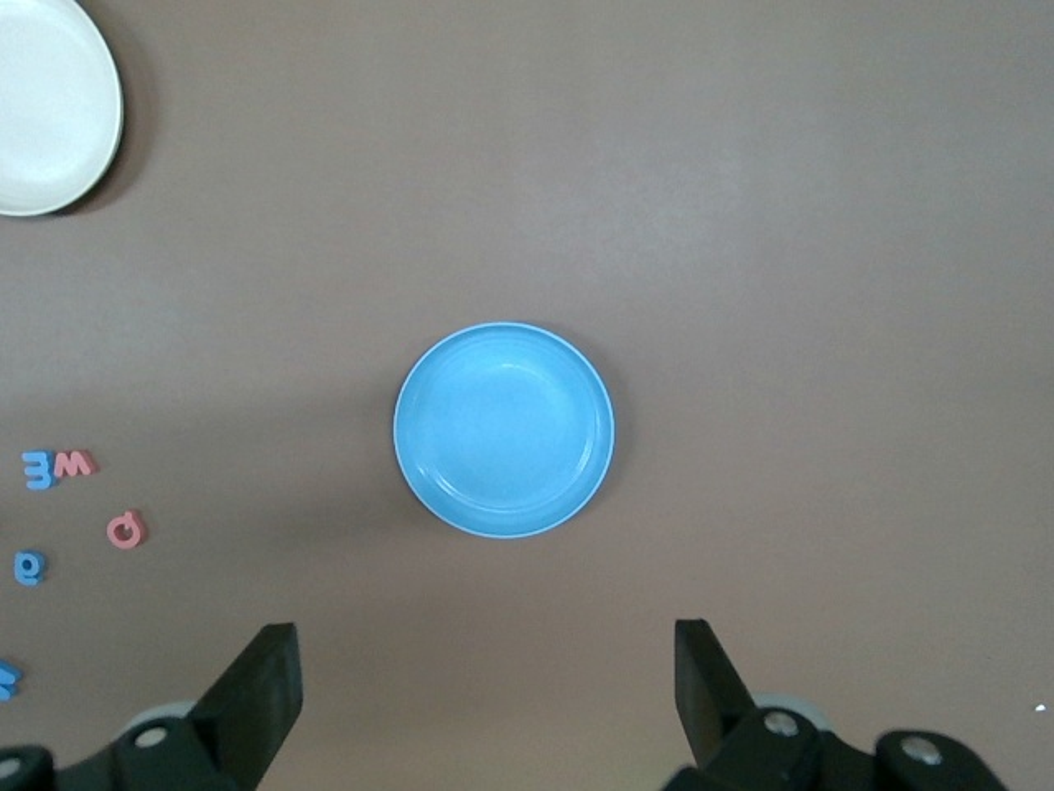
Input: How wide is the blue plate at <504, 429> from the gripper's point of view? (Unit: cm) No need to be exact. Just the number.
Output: 20
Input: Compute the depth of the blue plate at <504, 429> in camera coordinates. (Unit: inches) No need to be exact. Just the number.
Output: 23
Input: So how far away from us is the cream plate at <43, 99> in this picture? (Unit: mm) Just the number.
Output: 550
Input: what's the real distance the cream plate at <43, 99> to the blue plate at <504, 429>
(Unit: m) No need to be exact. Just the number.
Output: 0.49
